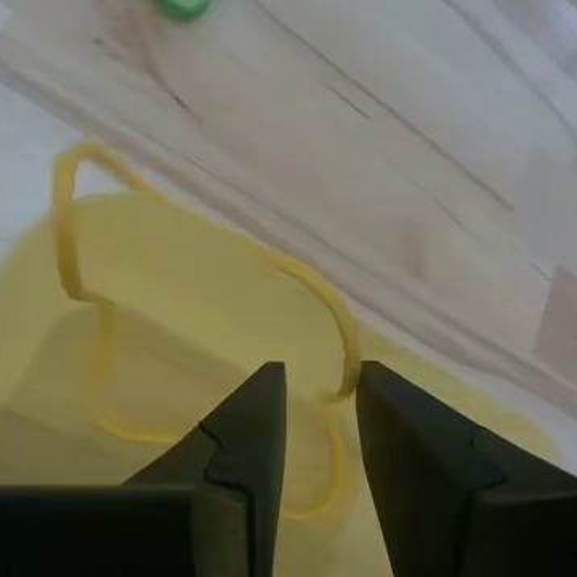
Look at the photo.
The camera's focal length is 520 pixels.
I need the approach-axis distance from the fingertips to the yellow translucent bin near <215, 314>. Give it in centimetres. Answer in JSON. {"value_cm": 5.1}
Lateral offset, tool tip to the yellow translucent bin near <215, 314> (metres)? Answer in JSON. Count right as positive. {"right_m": -0.028}
